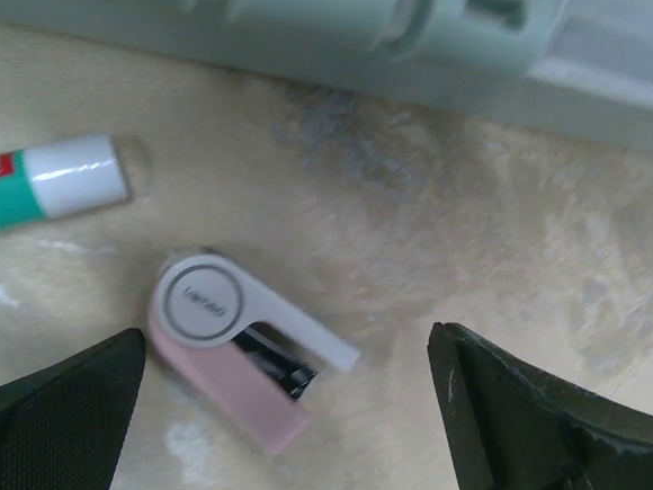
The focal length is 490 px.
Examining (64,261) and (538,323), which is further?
(538,323)

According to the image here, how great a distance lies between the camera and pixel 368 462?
0.180m

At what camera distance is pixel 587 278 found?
0.212 m

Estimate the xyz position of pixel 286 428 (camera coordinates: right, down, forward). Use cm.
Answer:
(-1.2, 5.6, 14.6)

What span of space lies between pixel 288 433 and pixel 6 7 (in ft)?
0.450

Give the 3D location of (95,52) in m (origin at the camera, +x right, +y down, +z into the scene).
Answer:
(-0.068, -0.057, 0.142)

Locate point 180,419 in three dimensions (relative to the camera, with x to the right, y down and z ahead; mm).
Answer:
(-48, 57, 156)

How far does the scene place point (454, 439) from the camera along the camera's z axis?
125 mm

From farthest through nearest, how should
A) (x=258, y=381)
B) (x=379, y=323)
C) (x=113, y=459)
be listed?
(x=379, y=323)
(x=258, y=381)
(x=113, y=459)

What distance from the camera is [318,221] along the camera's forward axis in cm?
16.8

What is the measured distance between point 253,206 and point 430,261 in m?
0.071

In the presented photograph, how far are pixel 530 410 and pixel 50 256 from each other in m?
0.133

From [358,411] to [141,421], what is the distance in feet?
0.248

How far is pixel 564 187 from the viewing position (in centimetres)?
20.5

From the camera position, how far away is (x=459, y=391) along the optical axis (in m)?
0.121

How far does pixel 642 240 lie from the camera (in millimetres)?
222

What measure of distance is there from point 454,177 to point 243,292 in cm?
9.6

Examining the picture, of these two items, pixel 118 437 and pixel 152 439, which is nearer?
pixel 118 437

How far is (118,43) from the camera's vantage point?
133mm

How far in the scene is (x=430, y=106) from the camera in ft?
0.544

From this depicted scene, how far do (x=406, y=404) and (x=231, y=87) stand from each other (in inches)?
5.15

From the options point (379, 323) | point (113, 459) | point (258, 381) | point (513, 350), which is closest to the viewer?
point (113, 459)

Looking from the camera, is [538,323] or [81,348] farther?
[538,323]
